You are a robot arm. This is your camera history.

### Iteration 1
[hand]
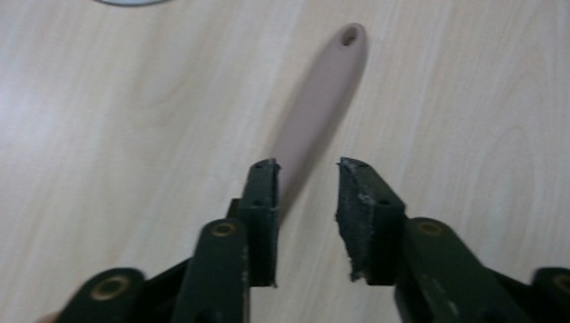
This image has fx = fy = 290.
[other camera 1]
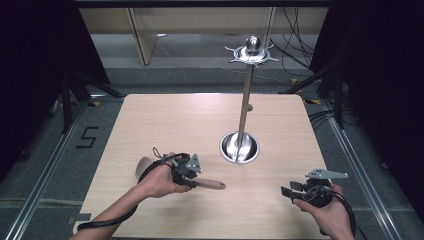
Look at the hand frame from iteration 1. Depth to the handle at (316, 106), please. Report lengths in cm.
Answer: 17.0 centimeters

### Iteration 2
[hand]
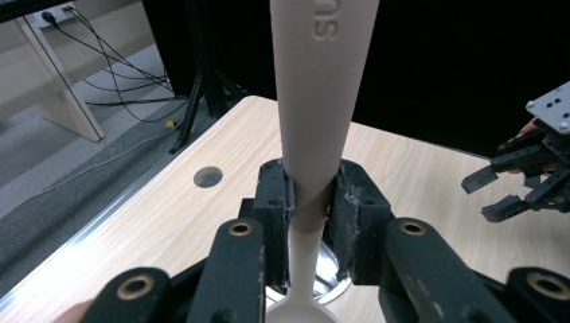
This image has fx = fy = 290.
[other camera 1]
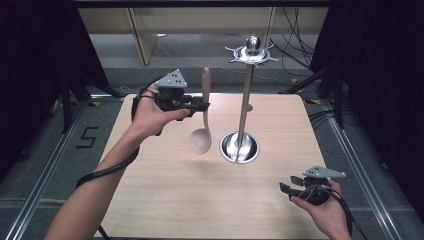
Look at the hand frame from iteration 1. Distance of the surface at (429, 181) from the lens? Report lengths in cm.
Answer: 15.8 centimeters
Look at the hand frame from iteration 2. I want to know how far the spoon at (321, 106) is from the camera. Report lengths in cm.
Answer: 7.1 centimeters
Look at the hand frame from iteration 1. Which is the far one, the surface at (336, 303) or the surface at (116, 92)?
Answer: the surface at (116, 92)
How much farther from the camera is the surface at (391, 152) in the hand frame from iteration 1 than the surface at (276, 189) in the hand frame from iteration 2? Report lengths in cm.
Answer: 7.6 centimeters
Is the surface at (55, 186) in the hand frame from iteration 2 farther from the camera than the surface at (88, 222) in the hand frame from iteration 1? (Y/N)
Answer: Y
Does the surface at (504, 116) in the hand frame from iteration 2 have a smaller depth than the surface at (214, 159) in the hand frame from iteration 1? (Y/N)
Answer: N
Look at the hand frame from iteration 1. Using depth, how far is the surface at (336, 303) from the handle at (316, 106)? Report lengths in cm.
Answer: 10.8 centimeters
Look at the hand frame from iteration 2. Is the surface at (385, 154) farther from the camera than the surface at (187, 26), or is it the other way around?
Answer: the surface at (187, 26)
